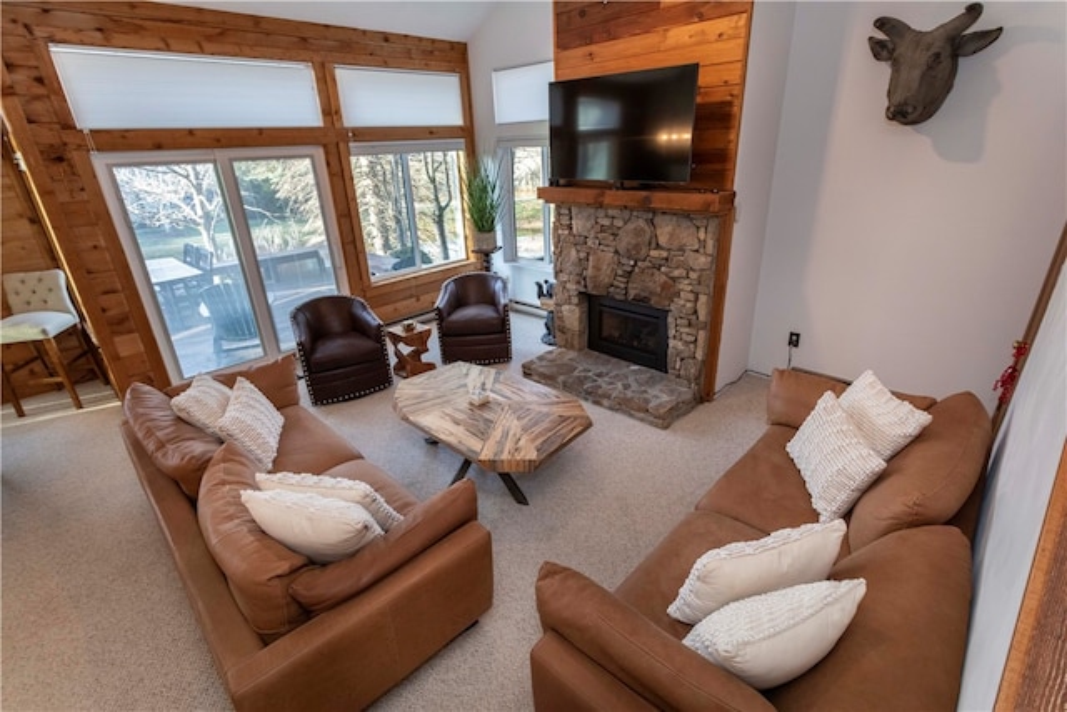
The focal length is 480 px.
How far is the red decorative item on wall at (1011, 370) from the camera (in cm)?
247.6
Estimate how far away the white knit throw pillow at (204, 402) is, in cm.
231.1
